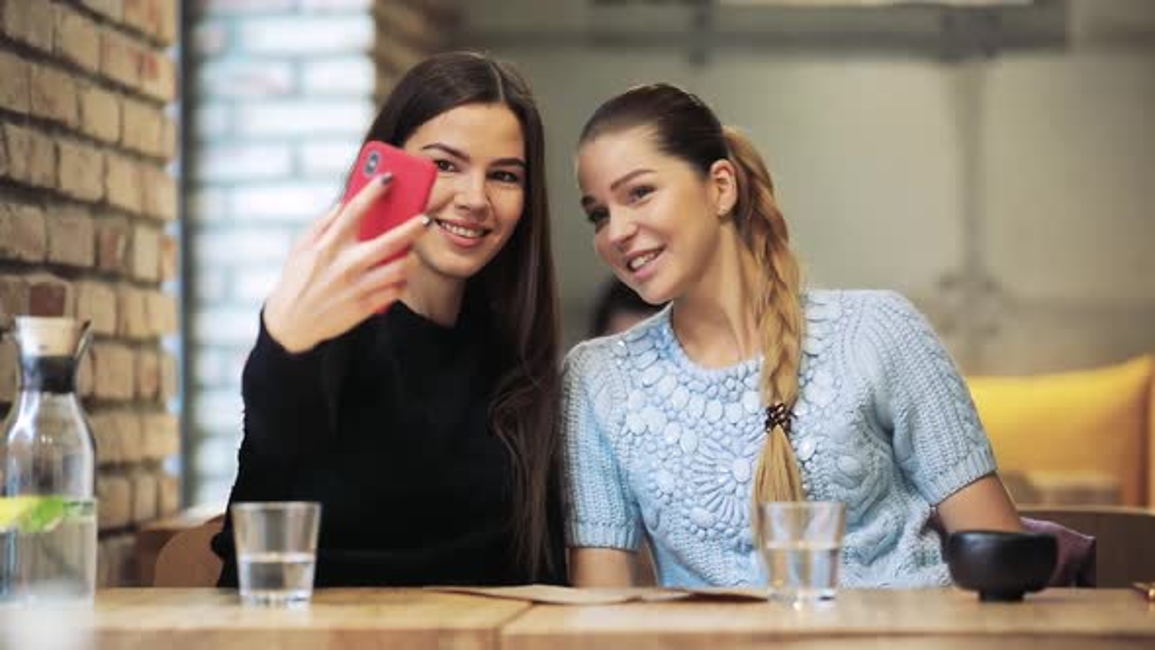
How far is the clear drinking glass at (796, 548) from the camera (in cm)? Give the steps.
Edge pixels: (801, 501), (801, 608)
True size: about 9.2 cm
Apparent size = 608 - 501 = 107 px
Focal length: about 2890 px
Depth = focal length * true size / apparent size = 2890 * 9.2 / 107 = 248.5 cm
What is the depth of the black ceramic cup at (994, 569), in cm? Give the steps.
Edge pixels: (946, 559), (1058, 559)
True size: about 9.7 cm
Apparent size = 1058 - 946 = 112 px
Depth = focal length * true size / apparent size = 2890 * 9.7 / 112 = 250.3 cm
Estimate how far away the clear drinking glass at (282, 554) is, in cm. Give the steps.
Edge pixels: (278, 501), (277, 606)
True size: about 9.0 cm
Apparent size = sqrt((278 - 277)^2 + (606 - 501)^2) = 105 px
Depth = focal length * true size / apparent size = 2890 * 9.0 / 105 = 247.7 cm
